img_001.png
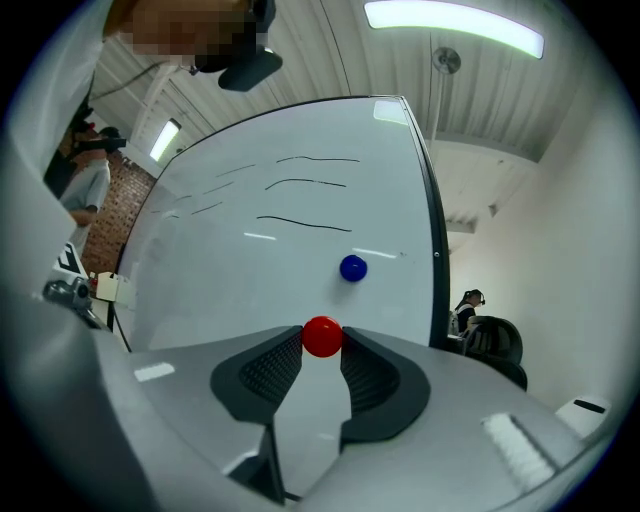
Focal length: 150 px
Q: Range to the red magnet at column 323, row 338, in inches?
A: About 3.8 inches.
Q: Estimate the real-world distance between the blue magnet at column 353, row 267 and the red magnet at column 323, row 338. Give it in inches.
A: About 3.1 inches.
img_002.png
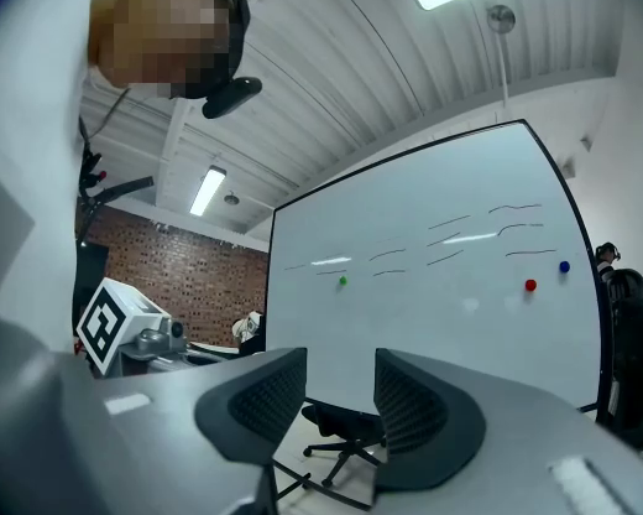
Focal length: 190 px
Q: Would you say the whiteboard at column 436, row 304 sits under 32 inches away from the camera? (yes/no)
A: Yes.
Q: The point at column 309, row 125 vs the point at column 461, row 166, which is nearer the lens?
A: The point at column 461, row 166.
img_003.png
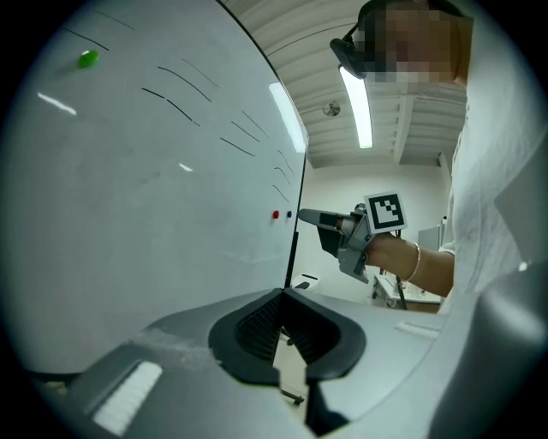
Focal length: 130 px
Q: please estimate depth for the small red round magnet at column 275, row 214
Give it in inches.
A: About 16.9 inches.
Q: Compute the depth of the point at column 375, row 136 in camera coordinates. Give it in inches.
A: About 58.7 inches.
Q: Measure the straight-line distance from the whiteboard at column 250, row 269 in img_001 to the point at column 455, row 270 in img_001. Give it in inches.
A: About 127.3 inches.
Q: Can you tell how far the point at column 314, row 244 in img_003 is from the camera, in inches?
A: About 88.9 inches.
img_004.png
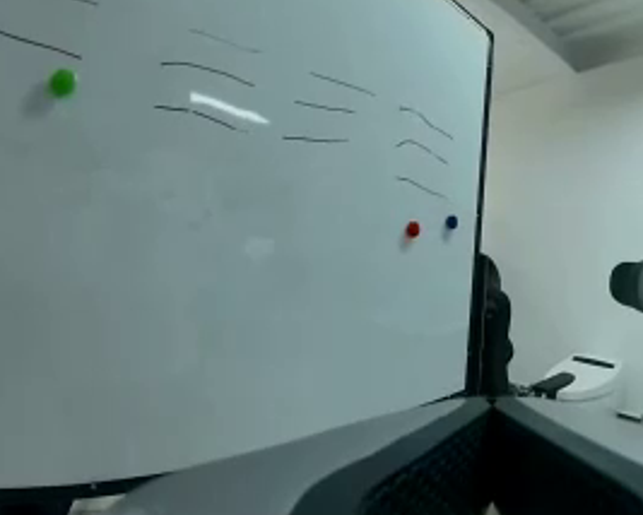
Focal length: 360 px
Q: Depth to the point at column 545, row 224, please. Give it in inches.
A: About 86.2 inches.
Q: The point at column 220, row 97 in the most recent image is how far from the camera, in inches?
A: About 17.7 inches.
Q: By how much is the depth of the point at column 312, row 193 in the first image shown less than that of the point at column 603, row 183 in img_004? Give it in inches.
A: 63.6 inches.
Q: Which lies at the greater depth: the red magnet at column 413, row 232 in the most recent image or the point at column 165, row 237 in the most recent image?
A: The red magnet at column 413, row 232 in the most recent image.
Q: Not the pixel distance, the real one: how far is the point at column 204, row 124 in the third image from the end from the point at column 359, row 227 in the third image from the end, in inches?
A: About 79.5 inches.
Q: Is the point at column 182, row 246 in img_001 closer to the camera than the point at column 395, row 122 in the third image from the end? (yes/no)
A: Yes.
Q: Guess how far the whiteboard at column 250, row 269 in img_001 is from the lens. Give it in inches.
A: About 7.2 inches.
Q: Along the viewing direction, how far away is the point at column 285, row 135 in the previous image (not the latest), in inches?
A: About 17.6 inches.
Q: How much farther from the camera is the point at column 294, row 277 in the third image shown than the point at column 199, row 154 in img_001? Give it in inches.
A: 73.1 inches.
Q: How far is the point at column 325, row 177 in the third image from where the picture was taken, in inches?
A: About 93.6 inches.
